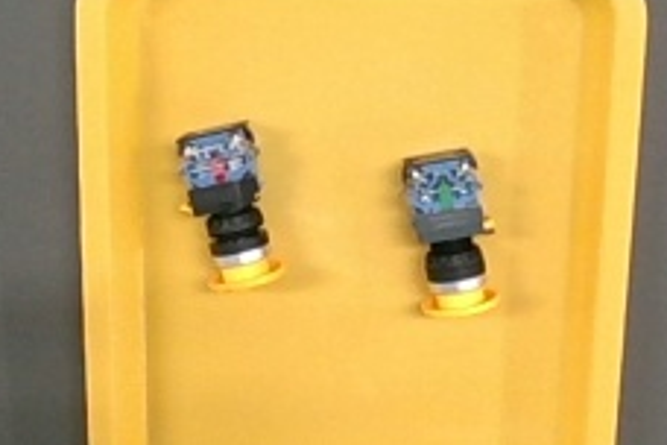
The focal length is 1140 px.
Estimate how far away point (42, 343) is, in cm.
59.4
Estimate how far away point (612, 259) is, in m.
0.549
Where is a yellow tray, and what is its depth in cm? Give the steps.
Pixel: (302, 437)
Endpoints: (86, 262), (627, 274)
Size in pixels = sqrt((627 - 86)^2 + (274 - 262)^2) = 541 px
Physical size: about 26.4 cm
Distance = focal length * physical size / size in pixels = 1140 * 26.4 / 541 = 55.6 cm
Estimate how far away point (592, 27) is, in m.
0.543
